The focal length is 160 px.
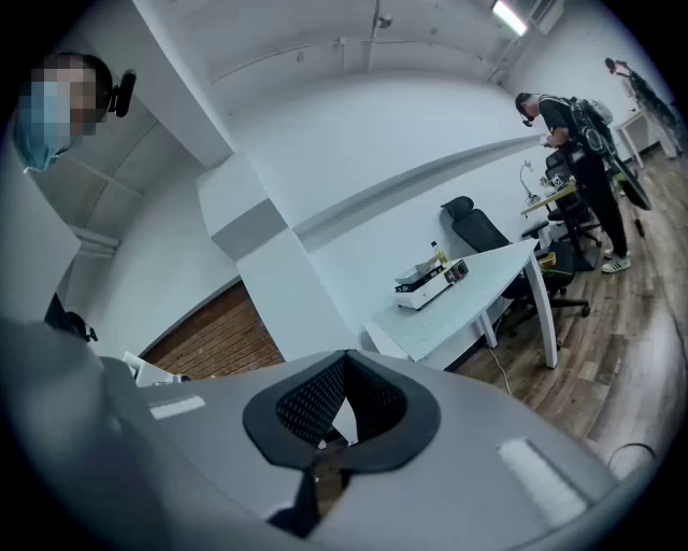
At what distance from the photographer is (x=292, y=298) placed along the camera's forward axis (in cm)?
85.6

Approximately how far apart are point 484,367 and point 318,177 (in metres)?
1.735

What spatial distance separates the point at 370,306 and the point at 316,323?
0.375 meters

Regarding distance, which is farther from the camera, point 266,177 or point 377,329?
point 266,177

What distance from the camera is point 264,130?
972mm

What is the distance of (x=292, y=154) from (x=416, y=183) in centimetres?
97.1

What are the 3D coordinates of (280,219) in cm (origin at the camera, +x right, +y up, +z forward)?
(-37.4, 30.7, 85.8)

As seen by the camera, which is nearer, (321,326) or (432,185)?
(321,326)

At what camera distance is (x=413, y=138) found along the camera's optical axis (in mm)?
1044

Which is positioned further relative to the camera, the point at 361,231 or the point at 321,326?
the point at 361,231

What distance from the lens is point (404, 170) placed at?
0.997 metres

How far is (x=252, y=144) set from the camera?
0.944 metres

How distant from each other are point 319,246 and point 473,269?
0.898 meters

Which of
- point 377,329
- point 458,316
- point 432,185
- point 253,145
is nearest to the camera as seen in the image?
point 458,316

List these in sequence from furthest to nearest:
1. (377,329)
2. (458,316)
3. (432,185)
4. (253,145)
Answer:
(432,185), (253,145), (377,329), (458,316)

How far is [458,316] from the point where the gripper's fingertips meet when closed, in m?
0.463

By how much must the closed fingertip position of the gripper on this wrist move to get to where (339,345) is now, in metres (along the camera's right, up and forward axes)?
(-0.031, -0.340, 0.729)

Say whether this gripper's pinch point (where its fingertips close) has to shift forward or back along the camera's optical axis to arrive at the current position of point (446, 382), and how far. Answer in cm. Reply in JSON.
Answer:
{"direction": "back", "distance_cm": 4.7}

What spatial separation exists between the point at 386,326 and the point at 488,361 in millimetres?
947

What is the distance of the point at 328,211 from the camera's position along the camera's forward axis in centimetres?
98.8

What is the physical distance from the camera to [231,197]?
2.479 ft

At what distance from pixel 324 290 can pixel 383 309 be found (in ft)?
1.401

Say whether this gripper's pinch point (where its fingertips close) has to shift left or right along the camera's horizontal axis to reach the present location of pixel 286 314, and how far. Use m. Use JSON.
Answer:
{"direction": "left", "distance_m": 0.320}

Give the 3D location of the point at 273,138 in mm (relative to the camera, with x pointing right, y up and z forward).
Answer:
(-559, 1040, 979)

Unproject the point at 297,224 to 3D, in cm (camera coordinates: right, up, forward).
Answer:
(-29.3, 29.3, 92.9)

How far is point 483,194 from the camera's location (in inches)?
46.45

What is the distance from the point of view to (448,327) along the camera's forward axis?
400 millimetres
